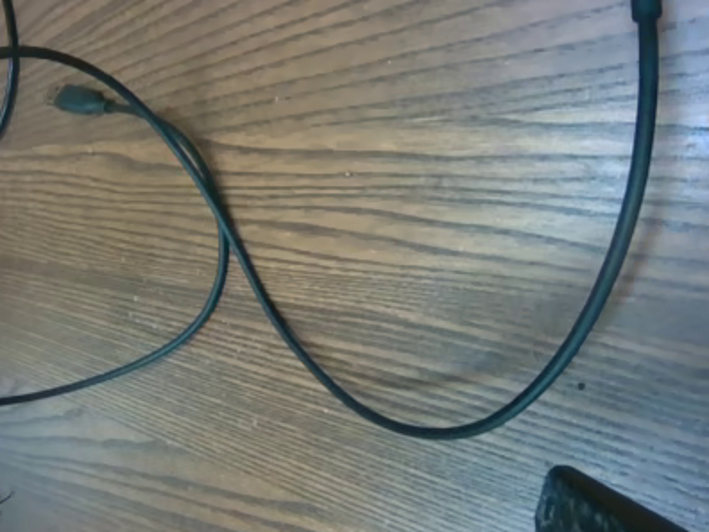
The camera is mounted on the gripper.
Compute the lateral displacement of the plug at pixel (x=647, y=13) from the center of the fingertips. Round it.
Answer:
Right by 4 inches
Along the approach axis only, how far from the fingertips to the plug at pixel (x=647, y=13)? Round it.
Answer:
4 inches
